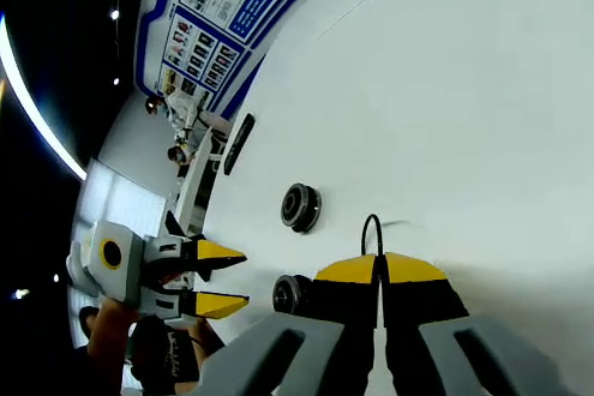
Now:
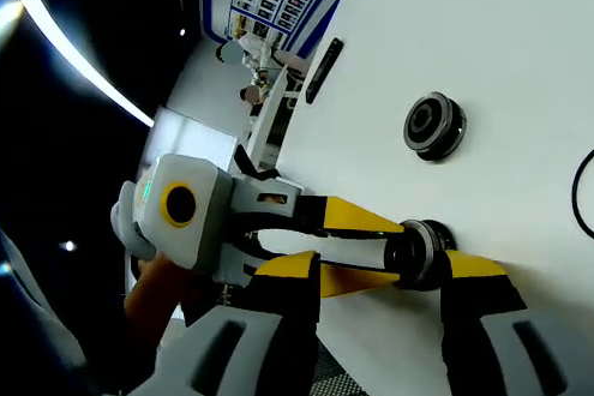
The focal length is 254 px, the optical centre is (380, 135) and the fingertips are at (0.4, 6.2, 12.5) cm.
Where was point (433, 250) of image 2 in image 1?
[297, 296]
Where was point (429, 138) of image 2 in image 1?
[293, 217]
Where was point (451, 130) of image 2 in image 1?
[308, 211]
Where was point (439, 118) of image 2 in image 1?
[299, 203]
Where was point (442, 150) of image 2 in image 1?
[305, 225]
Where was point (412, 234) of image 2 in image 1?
[284, 284]
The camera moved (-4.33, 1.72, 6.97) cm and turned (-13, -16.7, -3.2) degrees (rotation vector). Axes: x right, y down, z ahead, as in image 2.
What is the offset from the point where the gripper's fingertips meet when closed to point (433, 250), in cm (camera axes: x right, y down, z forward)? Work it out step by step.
Same point in image 1: (297, 296)
Lens distortion: too large to triangulate
Estimated depth ≈ 11.9 cm
Right of the camera ≈ 2.7 cm
Down from the camera ≈ 5.9 cm
Offset = (right, down, depth) - fingertips = (2.7, 5.9, 11.9) - (0.4, 6.2, 12.5) = (2.3, -0.3, -0.6) cm
Is that point where the fingertips would close? maybe
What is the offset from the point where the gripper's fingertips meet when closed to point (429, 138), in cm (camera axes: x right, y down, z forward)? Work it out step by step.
Same point in image 1: (293, 217)
Lens distortion: too large to triangulate
Estimated depth ≈ 15.2 cm
Right of the camera = (x - centre x) · depth / focal length = (429 - 380) · 15.2 / 254 = 2.9 cm
Down from the camera = (y - centre y) · depth / focal length = (138 - 135) · 15.2 / 254 = 0.2 cm
Offset = (right, down, depth) - fingertips = (2.9, 0.2, 15.2) - (0.4, 6.2, 12.5) = (2.5, -6.0, 2.7) cm
Is that point where the fingertips would close? no
